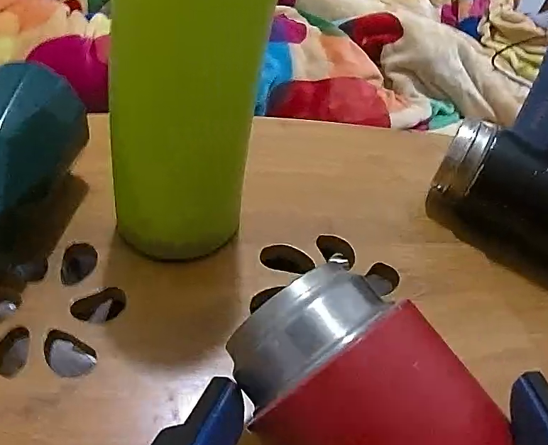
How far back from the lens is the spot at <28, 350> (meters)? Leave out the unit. 0.160
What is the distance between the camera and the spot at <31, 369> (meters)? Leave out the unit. 0.155
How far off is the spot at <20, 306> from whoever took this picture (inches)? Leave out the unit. 6.8
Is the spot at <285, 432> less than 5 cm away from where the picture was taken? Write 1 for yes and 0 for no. 0
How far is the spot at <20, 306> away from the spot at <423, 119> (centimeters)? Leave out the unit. 51.9
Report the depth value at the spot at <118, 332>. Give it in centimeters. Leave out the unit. 17.5
